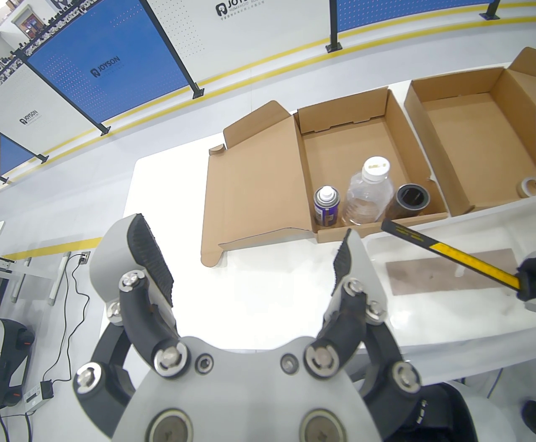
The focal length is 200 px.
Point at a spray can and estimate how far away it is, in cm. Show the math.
Location: (326, 206)
Endpoints: (314, 206), (338, 206)
Span in the image = 338 - 314 = 24 px
Actual span ≈ 4.2 cm
Distance from the camera = focal length × actual span / span in the image = 200 × 4.2 / 24 = 35.0 cm
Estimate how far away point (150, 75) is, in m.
2.10
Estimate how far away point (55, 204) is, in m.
2.25
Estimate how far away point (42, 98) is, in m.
2.17
